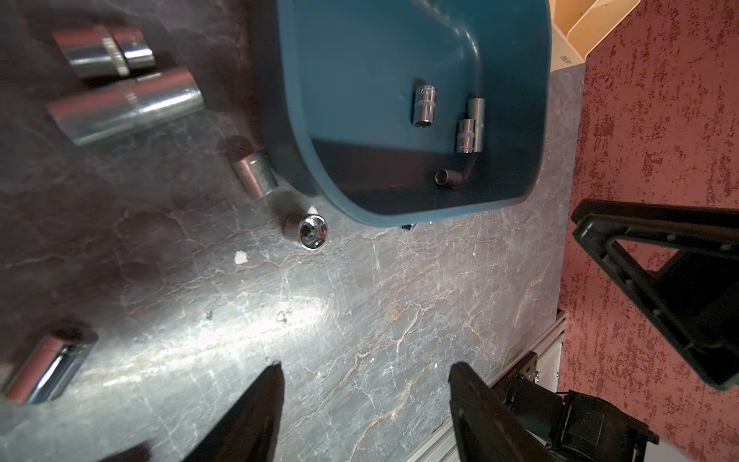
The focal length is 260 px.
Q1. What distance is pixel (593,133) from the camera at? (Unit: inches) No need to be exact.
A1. Depth: 22 in.

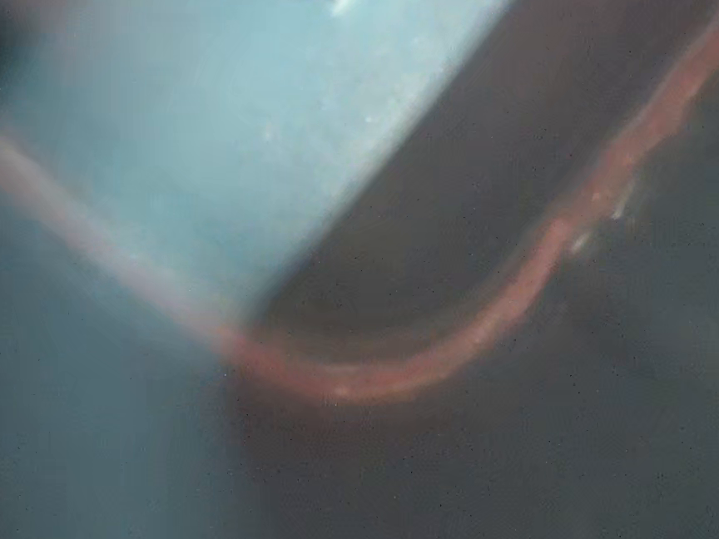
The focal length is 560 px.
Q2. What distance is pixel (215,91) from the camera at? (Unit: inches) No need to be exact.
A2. Depth: 3 in.

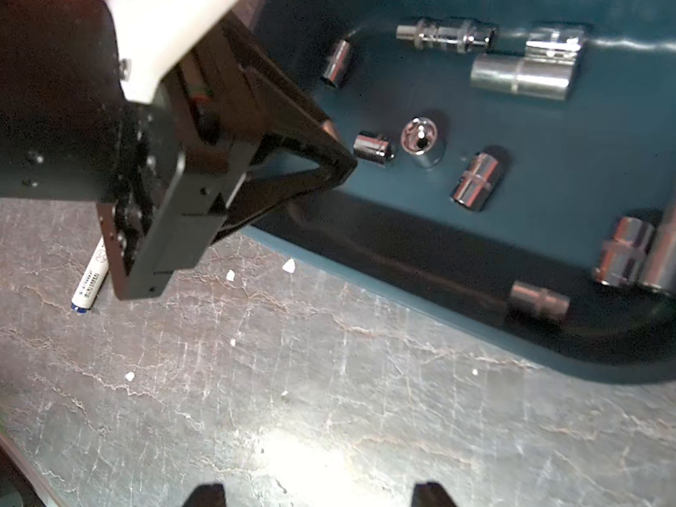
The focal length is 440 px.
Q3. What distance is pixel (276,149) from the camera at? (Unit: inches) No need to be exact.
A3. Depth: 6 in.

